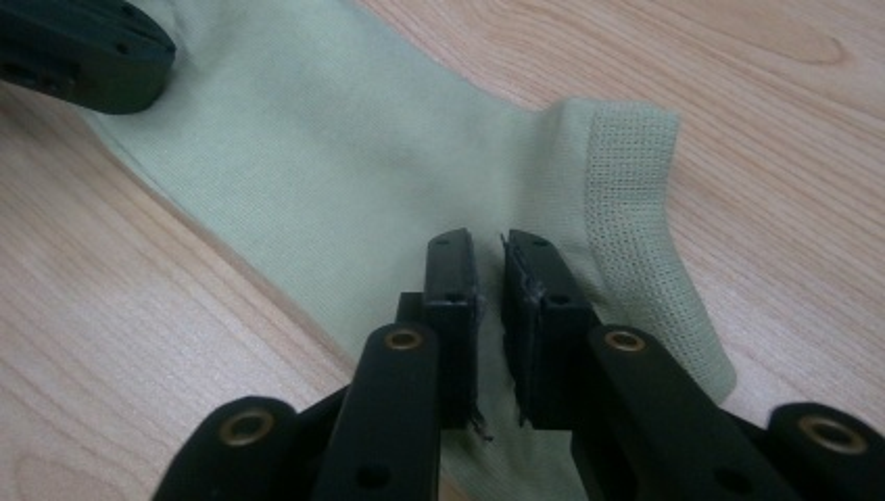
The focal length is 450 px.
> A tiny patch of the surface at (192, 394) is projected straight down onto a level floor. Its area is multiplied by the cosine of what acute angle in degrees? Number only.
0
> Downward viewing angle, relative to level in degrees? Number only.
73
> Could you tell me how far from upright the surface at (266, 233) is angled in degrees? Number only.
84
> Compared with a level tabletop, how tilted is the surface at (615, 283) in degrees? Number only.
46
